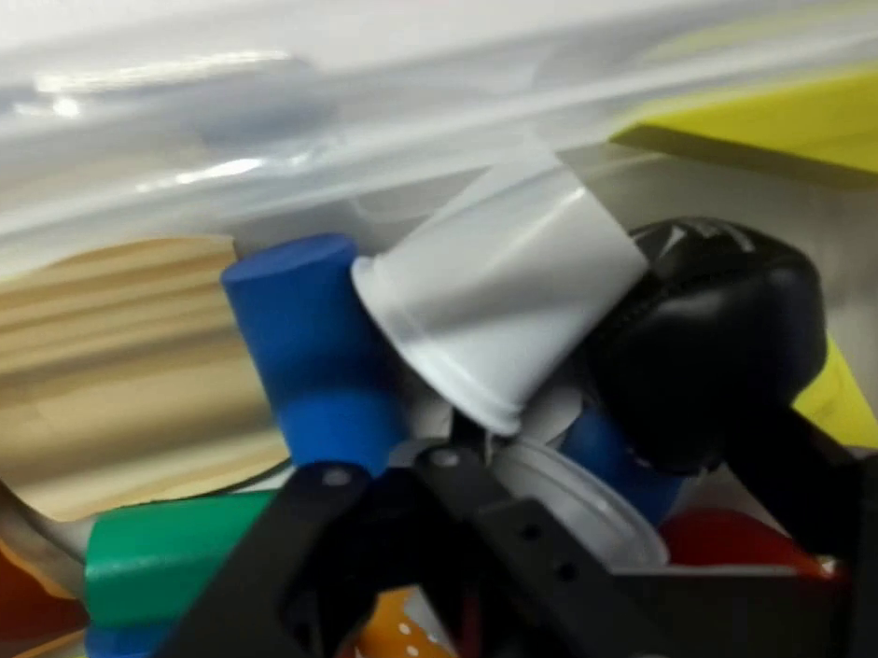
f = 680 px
[request] How wide is the white plastic cup @ (503,280) from the gripper's point of view in mm? A rough figure will do. Reply in plain English.
[reply] Around 49 millimeters across.
[request] How far is the white plastic cup @ (503,280) from me, looking through this camera in mm? A rough figure will do. Reply in plain English.
[reply] Looks like 132 millimeters.
